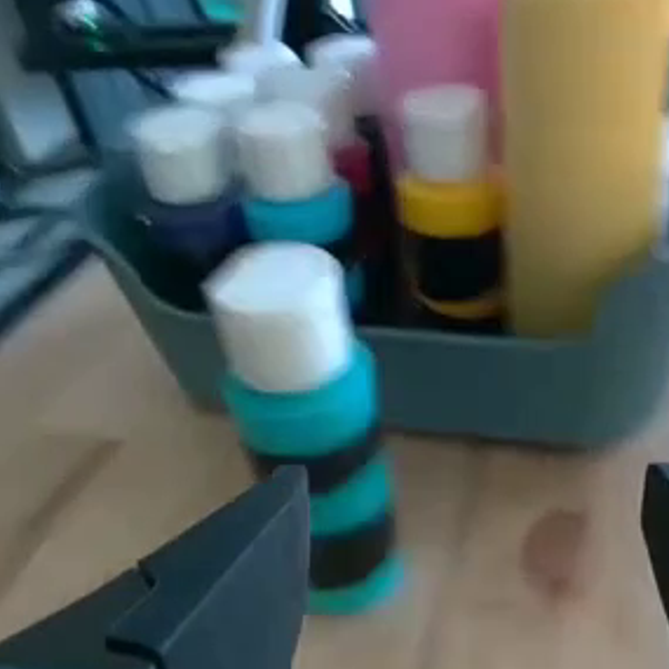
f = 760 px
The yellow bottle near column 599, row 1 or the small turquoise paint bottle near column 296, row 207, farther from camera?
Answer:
The small turquoise paint bottle.
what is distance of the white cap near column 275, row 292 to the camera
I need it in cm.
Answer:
15.4 cm.
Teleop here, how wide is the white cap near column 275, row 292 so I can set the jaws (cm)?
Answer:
2.6 cm.
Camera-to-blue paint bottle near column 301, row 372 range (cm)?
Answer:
15.9 cm.
